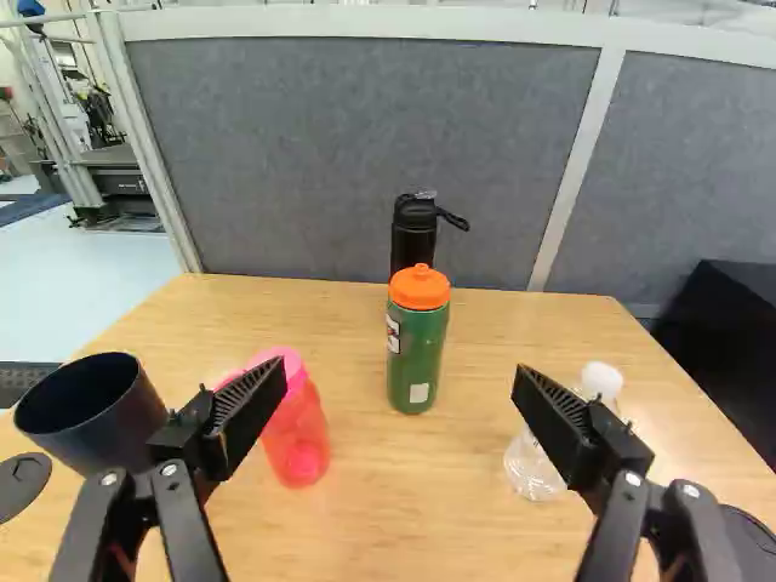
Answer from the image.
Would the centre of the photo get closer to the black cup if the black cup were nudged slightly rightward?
yes
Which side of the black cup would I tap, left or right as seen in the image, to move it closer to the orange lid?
left
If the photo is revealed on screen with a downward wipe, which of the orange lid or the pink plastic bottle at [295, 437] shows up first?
the orange lid
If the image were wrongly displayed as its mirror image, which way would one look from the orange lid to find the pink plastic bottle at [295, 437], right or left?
right
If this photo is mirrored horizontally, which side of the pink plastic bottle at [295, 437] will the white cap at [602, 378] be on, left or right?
left
